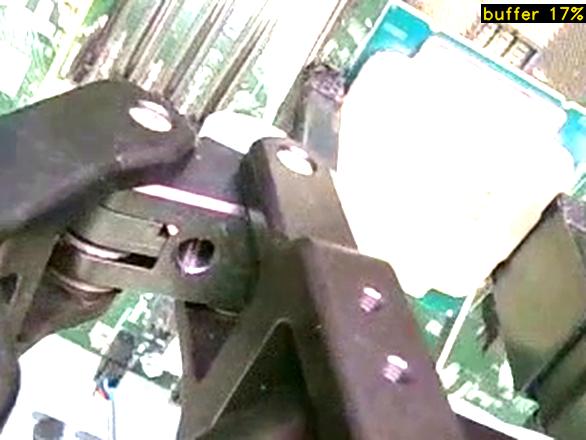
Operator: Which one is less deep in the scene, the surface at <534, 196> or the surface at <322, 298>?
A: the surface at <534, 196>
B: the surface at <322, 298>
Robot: B
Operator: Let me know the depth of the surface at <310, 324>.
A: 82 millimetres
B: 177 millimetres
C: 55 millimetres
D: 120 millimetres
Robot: A
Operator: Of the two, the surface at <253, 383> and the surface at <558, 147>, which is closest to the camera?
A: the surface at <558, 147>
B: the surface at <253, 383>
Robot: B
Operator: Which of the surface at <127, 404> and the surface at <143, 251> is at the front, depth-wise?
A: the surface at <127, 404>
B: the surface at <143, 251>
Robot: B
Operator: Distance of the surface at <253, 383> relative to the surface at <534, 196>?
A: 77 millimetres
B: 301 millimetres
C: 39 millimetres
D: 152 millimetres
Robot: A
